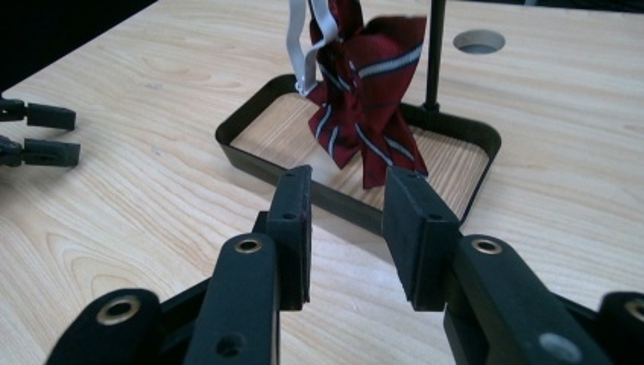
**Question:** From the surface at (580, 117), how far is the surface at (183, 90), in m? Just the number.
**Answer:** 0.384

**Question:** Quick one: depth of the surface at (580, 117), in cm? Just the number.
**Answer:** 25.1

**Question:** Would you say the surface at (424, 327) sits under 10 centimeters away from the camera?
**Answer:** Nope.

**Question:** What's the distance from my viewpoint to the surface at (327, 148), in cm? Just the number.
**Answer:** 25.5

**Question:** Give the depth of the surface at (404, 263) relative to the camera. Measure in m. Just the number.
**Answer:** 0.085

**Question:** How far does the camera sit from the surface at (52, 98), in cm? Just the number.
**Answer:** 42.2

